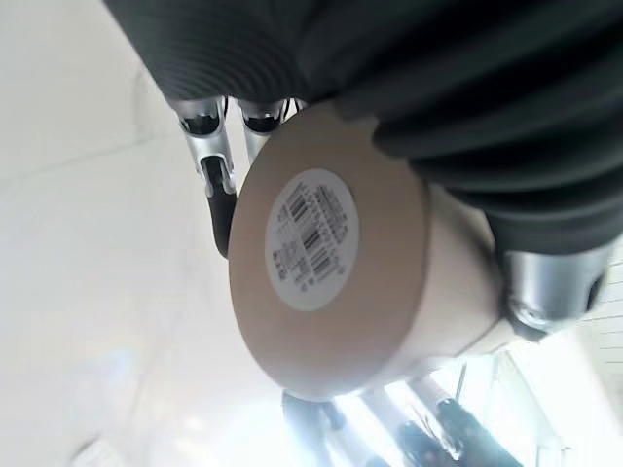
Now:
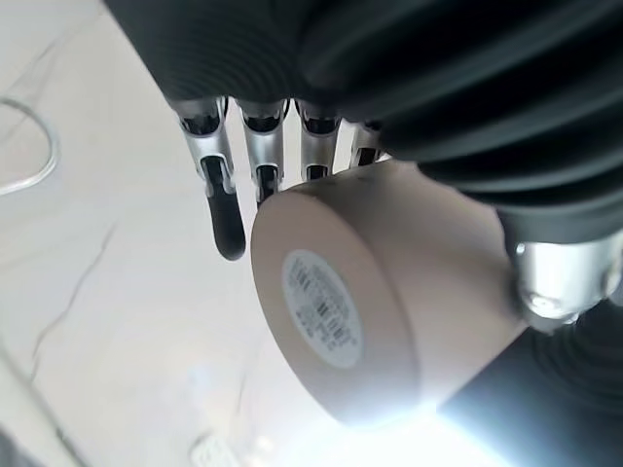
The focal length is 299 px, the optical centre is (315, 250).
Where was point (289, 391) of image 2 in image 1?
[199, 384]
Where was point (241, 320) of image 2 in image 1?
[146, 308]
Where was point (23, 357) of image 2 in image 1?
out of view
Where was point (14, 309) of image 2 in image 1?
out of view
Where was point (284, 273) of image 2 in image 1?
moved
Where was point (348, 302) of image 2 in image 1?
moved
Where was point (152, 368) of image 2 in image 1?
[27, 363]
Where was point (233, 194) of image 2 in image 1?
on the gripper
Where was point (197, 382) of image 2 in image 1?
[85, 379]
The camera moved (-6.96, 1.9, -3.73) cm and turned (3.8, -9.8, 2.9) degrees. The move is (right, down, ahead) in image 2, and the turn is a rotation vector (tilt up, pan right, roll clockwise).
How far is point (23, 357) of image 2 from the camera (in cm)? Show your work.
In image 1: out of view, so can't triangulate
Estimated depth: about 57.4 cm
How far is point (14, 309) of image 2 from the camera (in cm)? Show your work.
In image 1: out of view, so can't triangulate
Estimated depth: about 59.5 cm
